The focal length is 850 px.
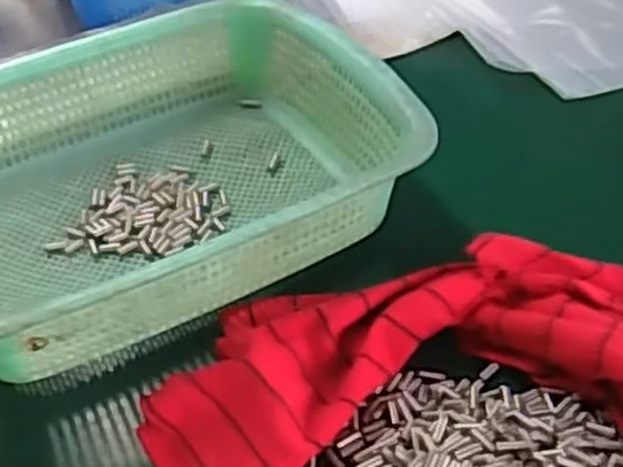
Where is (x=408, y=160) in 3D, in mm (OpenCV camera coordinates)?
(52, -40, 452)

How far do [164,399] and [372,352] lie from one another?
10.6 centimetres

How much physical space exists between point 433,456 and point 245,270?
135mm

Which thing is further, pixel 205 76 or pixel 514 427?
pixel 205 76

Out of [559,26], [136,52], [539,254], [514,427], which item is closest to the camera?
[514,427]

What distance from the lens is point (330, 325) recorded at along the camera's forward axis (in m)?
0.434

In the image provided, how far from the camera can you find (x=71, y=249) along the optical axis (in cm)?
51.5

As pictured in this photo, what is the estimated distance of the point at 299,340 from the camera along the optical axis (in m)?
0.432

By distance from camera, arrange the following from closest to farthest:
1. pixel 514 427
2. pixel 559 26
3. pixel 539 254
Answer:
pixel 514 427 → pixel 539 254 → pixel 559 26

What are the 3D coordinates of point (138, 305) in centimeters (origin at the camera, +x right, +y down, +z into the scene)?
(-8.6, 3.6, 42.1)

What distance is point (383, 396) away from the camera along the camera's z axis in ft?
1.426

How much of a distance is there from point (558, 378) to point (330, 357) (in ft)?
0.371

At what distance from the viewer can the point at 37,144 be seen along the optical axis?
0.554 m

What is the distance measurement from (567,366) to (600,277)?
6.2 cm

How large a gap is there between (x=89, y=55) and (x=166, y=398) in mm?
248

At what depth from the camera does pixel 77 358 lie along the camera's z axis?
1.411ft

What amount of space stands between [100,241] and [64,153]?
0.083 m

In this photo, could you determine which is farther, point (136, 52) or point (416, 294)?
point (136, 52)

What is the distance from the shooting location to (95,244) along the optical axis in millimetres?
518

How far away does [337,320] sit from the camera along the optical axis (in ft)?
1.426

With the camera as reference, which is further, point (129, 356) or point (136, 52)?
point (136, 52)

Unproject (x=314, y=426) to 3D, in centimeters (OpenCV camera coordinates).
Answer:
(0.1, 9.0, 40.3)

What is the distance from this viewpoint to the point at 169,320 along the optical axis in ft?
1.467
